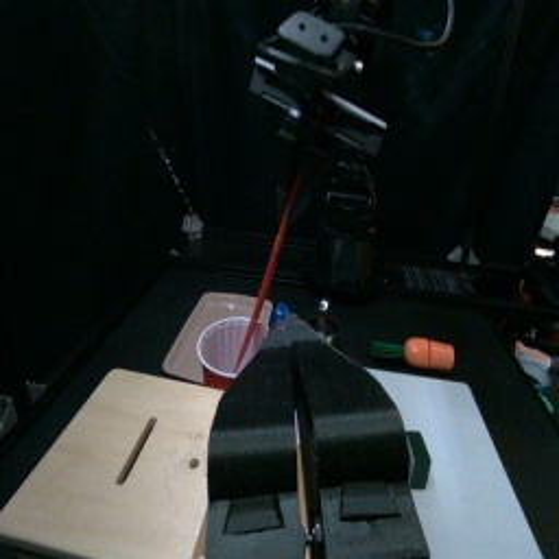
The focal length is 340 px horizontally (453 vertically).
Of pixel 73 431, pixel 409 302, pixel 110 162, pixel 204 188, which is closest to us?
pixel 73 431

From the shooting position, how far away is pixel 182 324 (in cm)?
65.5

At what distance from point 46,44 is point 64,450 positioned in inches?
17.77

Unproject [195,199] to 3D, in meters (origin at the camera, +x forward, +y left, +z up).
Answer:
(1.005, 0.253, 0.193)

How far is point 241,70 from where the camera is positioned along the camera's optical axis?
893mm

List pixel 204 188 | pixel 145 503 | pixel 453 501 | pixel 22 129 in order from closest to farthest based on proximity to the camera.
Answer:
pixel 145 503 → pixel 453 501 → pixel 22 129 → pixel 204 188

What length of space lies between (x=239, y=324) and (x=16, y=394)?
30.5 cm

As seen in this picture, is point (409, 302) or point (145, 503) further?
point (409, 302)

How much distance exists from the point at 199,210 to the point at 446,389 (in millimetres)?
758

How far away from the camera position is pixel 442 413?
51.1cm

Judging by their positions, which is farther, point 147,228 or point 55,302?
point 147,228

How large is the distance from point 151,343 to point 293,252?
43.3 cm

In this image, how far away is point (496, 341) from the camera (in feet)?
2.195

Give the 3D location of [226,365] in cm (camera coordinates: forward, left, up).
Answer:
(45.6, 7.3, -8.1)

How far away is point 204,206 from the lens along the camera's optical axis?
3.327ft

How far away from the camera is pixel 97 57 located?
59.2cm

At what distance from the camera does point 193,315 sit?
0.664 metres

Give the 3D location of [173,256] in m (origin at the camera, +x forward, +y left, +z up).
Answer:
(0.831, 0.263, 0.054)

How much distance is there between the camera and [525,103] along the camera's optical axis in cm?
83.6

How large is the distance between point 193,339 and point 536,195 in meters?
0.876

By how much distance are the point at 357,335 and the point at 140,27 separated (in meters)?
0.667

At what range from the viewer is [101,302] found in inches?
25.54

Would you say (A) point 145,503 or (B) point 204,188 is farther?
(B) point 204,188
